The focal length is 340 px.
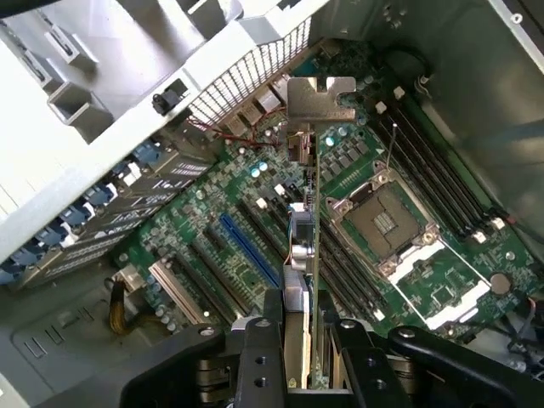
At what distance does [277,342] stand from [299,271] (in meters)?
0.060

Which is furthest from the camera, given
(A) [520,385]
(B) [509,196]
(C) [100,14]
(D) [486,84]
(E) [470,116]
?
(C) [100,14]

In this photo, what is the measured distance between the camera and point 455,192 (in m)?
0.307

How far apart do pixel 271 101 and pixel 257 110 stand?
0.76 inches

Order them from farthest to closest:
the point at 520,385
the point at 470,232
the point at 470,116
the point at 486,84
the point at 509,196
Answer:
1. the point at 470,232
2. the point at 509,196
3. the point at 470,116
4. the point at 486,84
5. the point at 520,385

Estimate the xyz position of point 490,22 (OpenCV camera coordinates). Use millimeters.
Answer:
(113, -95, 170)

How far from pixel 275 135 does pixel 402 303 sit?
200 mm

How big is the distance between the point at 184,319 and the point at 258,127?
20.1cm

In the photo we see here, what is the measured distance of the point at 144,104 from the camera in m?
0.168

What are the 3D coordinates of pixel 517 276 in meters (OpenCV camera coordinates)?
(0.231, 0.065, 0.311)

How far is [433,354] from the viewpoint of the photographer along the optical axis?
0.092m

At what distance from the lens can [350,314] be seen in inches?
12.48

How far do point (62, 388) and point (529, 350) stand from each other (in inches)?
15.51

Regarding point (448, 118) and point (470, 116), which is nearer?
point (470, 116)

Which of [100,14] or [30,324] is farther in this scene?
[100,14]

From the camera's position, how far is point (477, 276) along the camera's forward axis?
0.311 metres

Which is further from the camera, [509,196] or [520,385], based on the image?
[509,196]

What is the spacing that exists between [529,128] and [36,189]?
437 millimetres

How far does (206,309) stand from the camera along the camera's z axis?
1.071ft

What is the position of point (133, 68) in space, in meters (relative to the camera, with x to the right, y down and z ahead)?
(-0.138, -0.139, 0.332)

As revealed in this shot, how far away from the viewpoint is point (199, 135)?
0.889ft

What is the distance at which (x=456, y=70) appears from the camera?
232mm

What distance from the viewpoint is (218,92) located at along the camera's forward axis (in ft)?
0.724
